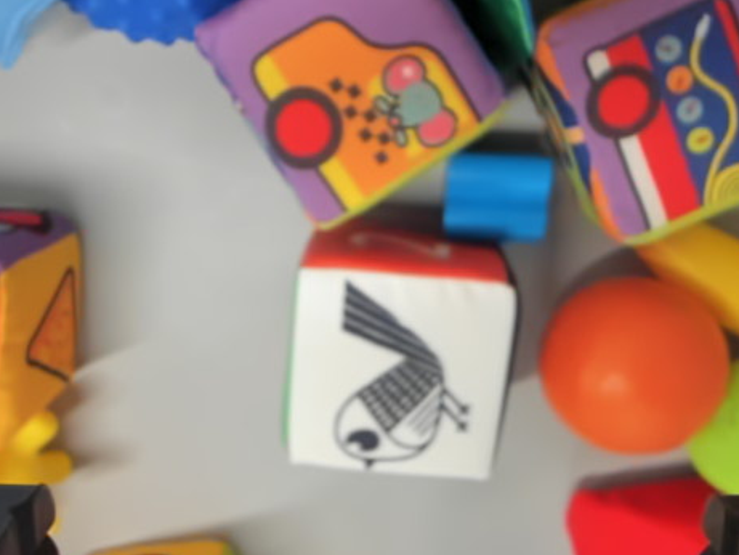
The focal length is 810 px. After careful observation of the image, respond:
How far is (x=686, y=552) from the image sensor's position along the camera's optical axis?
1.083ft

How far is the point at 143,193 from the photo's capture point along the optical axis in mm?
359

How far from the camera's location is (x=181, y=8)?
0.908 ft

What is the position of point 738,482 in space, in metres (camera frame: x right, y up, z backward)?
(0.146, -0.081, -0.320)

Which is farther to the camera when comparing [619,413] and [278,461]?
[278,461]

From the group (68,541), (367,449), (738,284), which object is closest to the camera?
(367,449)

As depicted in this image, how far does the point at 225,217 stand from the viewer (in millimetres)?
360

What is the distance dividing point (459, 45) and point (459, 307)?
8.7cm

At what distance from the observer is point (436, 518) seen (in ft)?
1.280

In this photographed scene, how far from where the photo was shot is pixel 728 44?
0.838 ft

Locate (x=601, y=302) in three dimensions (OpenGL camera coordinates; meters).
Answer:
(0.090, -0.010, -0.313)

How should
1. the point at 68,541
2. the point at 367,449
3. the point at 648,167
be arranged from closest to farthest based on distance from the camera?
the point at 648,167, the point at 367,449, the point at 68,541

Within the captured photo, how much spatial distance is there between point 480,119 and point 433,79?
20 mm

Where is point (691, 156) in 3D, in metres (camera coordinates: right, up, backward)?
(0.105, 0.039, -0.264)

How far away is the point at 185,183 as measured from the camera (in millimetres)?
357

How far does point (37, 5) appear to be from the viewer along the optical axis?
0.257 m

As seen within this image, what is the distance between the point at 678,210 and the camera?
0.270m

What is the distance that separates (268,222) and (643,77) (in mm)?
170

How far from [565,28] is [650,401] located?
0.449 feet

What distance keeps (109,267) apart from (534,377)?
0.652 ft

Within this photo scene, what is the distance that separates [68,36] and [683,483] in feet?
1.085

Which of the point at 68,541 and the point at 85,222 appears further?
the point at 68,541

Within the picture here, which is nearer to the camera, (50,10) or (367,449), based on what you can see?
(367,449)
